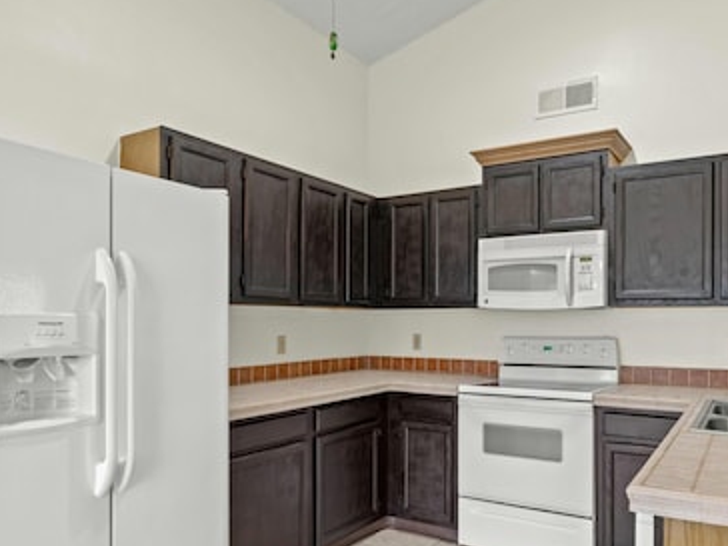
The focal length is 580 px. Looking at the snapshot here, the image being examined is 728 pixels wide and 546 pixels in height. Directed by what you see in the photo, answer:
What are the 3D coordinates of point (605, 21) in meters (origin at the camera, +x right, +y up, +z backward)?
(1.54, 1.58, -3.65)

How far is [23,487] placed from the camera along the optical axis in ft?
5.62

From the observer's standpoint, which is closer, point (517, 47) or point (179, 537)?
point (179, 537)

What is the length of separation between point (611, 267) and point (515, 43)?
178 centimetres

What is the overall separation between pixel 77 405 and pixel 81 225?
0.55 m

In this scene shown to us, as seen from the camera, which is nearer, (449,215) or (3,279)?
(3,279)

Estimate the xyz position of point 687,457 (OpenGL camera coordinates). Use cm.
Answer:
(92, -53, -153)

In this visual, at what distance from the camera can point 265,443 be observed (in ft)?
9.17

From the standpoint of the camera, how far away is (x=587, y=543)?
9.08 ft

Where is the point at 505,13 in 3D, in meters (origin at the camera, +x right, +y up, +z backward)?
(1.00, 1.78, -4.08)

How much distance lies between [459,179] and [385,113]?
2.84 feet

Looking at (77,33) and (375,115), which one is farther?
(375,115)

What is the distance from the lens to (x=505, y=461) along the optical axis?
308 cm

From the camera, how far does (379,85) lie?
4.70 metres

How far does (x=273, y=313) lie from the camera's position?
3.73 metres

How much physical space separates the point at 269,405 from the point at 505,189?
190 cm

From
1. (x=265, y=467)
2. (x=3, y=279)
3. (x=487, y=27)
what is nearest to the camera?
(x=3, y=279)

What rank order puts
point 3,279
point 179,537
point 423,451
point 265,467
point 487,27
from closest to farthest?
1. point 3,279
2. point 179,537
3. point 265,467
4. point 423,451
5. point 487,27

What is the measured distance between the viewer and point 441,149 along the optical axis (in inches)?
170

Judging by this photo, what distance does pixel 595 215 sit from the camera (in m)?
3.21

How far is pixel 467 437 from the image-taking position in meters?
3.24

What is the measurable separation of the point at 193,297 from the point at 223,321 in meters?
0.16

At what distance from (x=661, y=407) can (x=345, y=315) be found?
235 centimetres
